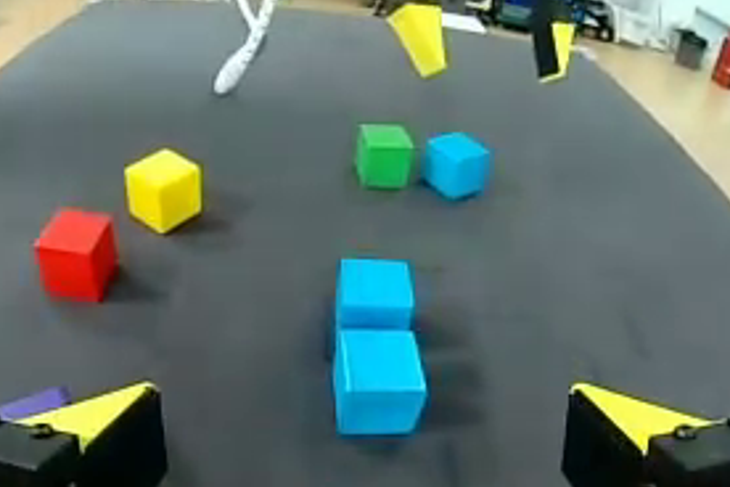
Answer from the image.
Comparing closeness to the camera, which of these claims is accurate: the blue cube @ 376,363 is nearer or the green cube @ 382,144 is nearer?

the blue cube is nearer

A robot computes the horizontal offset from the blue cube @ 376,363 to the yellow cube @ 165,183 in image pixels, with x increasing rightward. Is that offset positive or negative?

negative

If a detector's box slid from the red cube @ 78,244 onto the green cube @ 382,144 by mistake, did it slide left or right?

right

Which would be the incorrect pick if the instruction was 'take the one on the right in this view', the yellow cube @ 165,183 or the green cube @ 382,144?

the yellow cube

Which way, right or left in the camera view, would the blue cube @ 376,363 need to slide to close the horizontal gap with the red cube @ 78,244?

left

